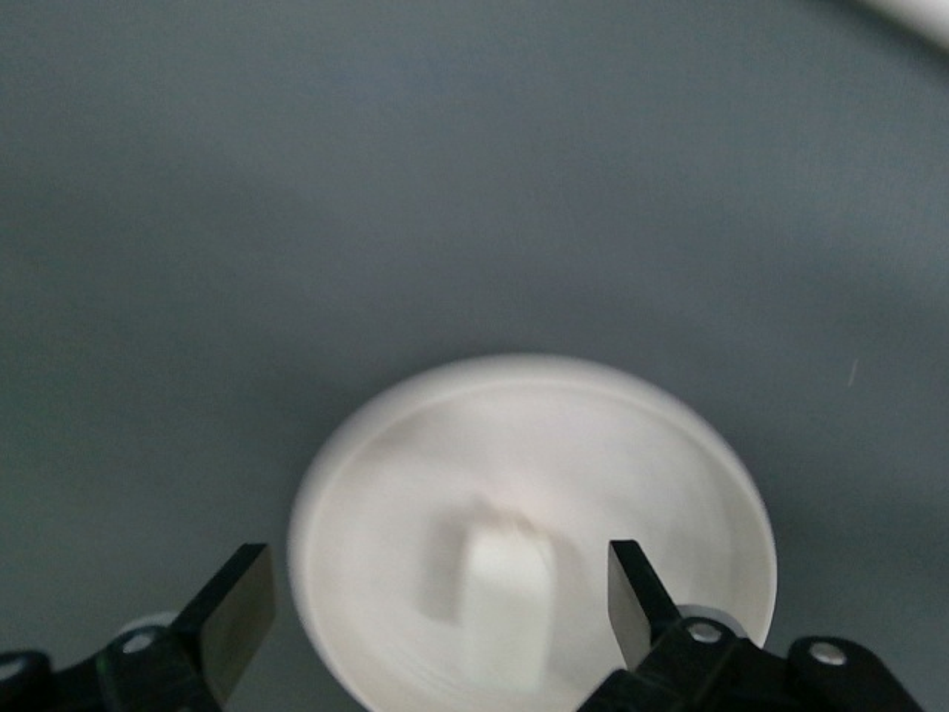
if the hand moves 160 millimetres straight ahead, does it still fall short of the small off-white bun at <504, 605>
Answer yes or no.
no
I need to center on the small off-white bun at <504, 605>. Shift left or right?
right
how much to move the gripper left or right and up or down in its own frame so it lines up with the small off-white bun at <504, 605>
right: 22 millimetres, then down: 62 millimetres
